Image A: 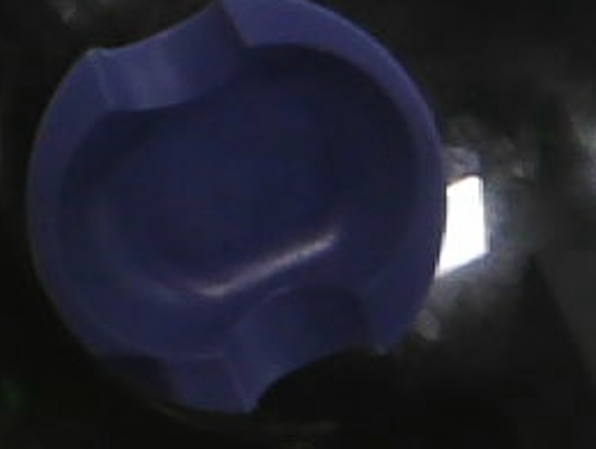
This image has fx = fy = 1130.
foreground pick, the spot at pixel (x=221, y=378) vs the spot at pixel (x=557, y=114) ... spot at pixel (x=221, y=378)
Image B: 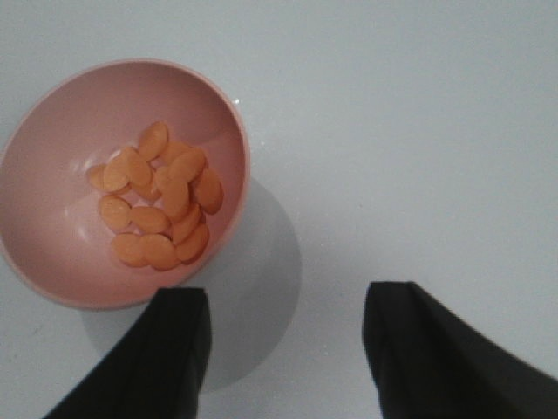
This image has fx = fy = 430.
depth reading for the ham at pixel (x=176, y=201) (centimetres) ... 26.9
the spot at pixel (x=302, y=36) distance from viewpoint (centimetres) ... 32.0
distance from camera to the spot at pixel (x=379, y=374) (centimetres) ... 9.8
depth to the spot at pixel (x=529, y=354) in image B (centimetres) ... 23.5
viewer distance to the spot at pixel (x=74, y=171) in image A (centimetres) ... 15.7
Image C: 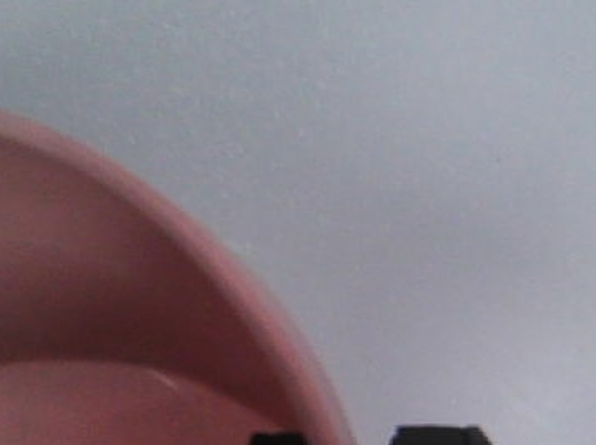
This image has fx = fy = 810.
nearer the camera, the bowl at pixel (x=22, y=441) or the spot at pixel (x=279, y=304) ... bowl at pixel (x=22, y=441)
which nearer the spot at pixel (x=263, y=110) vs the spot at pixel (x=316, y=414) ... spot at pixel (x=316, y=414)
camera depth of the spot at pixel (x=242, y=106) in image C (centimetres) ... 23.0
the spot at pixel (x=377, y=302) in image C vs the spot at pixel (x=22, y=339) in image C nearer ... spot at pixel (x=22, y=339) in image C
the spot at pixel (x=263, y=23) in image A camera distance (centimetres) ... 15.4
